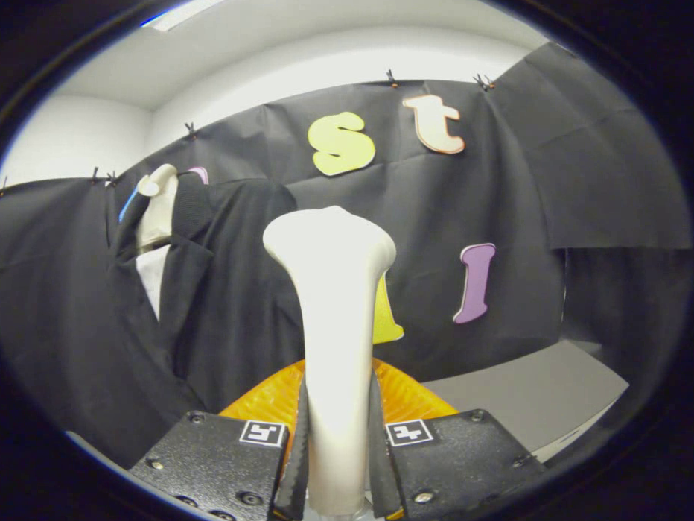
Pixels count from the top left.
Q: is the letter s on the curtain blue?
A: No, the s is yellow-green.
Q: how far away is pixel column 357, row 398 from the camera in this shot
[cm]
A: 9.5
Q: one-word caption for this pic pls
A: Gripping
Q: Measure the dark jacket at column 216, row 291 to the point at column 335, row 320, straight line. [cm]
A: 19.9
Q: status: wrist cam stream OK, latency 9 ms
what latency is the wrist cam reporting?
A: The wrist cam is reporting 9 ms latency.
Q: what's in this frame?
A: A gripper holds a smooth white object with a flared top, in front of black drapes with colorful cutout letters and a dark jacket on a mannequin.
